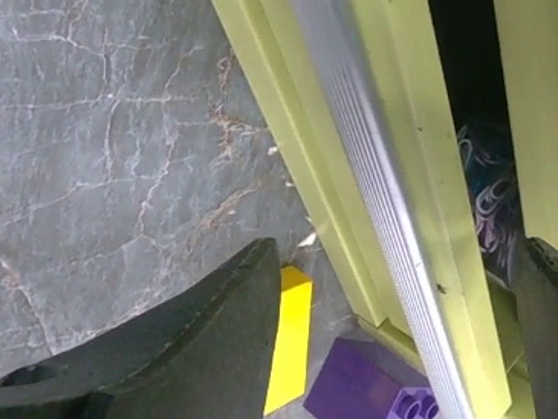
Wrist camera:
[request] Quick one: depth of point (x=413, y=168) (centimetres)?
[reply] 13.4 centimetres.
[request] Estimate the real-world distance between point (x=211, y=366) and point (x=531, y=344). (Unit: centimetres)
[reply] 6.4 centimetres.
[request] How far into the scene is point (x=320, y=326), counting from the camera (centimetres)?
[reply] 26.6 centimetres.
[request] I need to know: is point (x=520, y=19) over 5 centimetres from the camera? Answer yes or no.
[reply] Yes.
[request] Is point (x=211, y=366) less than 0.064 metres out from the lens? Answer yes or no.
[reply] No.
